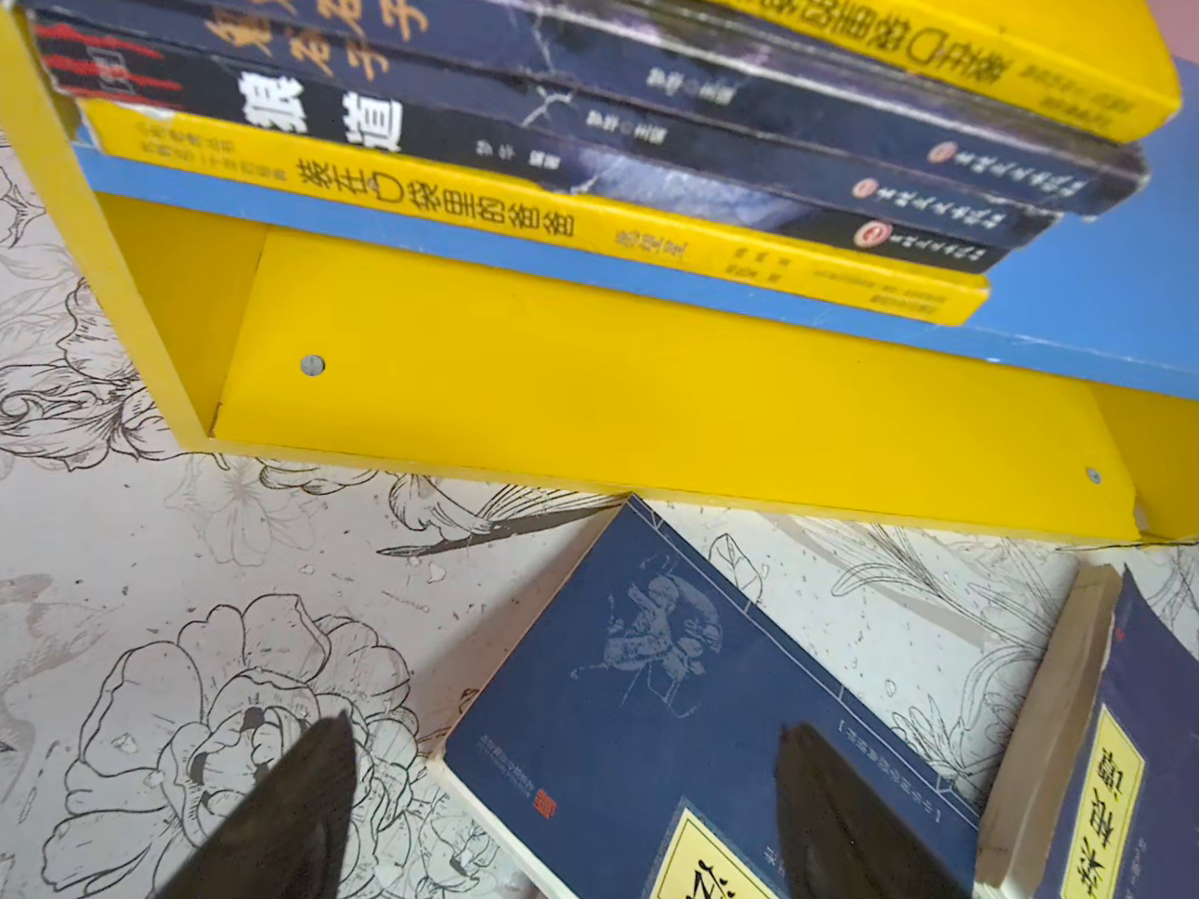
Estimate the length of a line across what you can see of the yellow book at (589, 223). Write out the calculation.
Real size ≈ 20.5 cm
Edges: (87, 121), (981, 303)
Size in pixels = √((981 - 87)² + (303 - 121)²) = 912 px
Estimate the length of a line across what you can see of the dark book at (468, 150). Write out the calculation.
Real size ≈ 20.3 cm
Edges: (40, 50), (983, 271)
Size in pixels = √((983 - 40)² + (271 - 50)²) = 969 px
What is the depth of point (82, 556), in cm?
21.9
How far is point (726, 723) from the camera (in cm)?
23.2
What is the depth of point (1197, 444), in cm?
34.0
